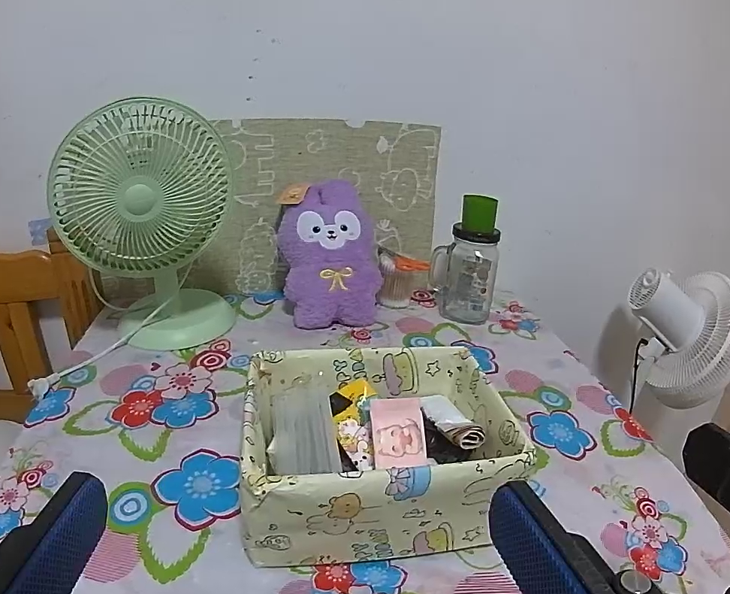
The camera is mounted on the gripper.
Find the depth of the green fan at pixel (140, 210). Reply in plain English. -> About 446 millimetres.
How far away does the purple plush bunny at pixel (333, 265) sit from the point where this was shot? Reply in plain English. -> Maybe 630 millimetres.
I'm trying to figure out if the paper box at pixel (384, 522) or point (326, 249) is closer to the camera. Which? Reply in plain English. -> Looks like the paper box at pixel (384, 522).
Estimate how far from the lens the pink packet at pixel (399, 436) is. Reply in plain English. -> The camera is 324 millimetres from the pink packet at pixel (399, 436).
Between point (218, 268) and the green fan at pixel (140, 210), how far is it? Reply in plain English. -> That's roughly 280 millimetres.
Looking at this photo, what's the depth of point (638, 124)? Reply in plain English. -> About 767 millimetres.
